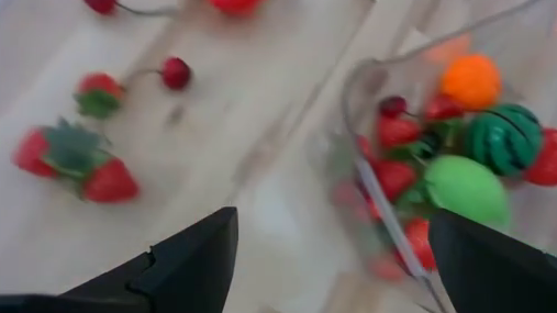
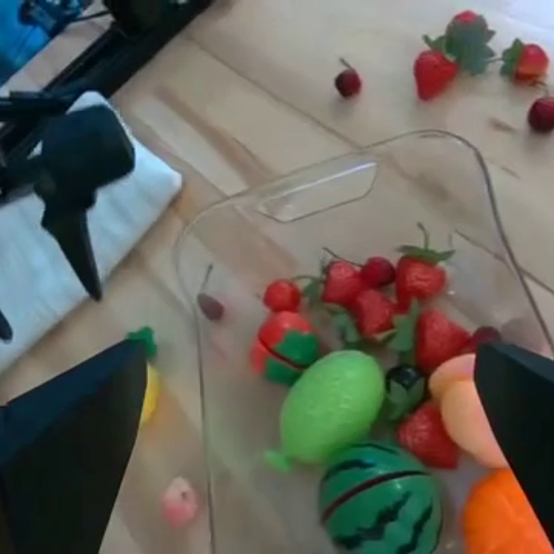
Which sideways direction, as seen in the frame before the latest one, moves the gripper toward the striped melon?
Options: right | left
right
